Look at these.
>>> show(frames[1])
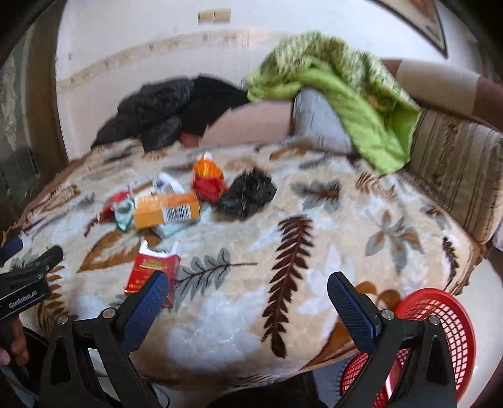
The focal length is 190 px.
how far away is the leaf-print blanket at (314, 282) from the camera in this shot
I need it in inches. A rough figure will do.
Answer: Approx. 9 inches.
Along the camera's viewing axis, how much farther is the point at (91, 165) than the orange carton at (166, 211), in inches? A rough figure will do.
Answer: Approx. 11 inches.
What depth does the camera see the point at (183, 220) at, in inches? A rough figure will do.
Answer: Approx. 11 inches.
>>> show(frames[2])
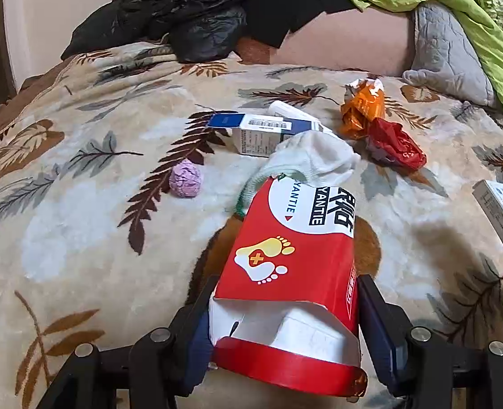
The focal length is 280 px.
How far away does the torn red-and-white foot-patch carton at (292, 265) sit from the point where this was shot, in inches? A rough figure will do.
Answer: Approx. 4 inches.
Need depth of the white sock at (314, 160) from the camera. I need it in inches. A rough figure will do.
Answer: Approx. 8 inches.
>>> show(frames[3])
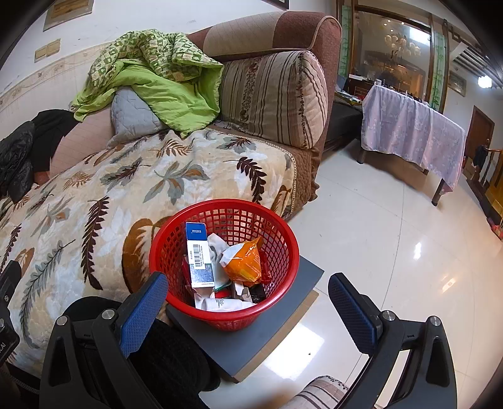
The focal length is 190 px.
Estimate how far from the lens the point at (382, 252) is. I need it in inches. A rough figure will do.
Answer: Approx. 31 inches.
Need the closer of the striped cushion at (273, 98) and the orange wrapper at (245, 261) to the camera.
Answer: The orange wrapper.
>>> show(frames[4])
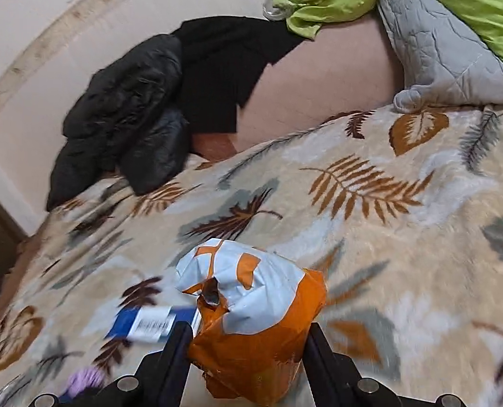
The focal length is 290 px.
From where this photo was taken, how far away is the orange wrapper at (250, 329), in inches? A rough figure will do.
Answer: Approx. 3 inches.
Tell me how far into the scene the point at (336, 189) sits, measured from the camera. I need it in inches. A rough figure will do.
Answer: Approx. 13 inches.
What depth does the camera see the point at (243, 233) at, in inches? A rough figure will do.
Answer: Approx. 13 inches.
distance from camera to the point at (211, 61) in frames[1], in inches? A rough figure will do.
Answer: Approx. 30 inches.
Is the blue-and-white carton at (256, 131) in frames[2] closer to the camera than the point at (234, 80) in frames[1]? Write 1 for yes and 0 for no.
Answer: 1
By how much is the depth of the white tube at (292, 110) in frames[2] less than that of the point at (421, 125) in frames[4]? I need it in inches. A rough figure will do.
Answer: 4 inches.
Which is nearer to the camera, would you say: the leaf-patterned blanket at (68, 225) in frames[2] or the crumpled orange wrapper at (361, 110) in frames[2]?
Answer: The leaf-patterned blanket.
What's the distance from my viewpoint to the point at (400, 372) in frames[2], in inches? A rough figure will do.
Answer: Approx. 2 inches.
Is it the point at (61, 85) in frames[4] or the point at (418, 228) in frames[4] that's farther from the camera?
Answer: The point at (61, 85) in frames[4].
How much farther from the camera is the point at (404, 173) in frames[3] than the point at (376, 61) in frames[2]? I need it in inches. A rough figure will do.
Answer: 34 inches.
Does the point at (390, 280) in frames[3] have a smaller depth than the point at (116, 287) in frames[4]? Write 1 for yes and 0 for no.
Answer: 0
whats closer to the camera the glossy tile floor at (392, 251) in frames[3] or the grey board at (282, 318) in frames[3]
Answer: The grey board.
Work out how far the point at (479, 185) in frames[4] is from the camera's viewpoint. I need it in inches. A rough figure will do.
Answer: Approx. 9 inches.
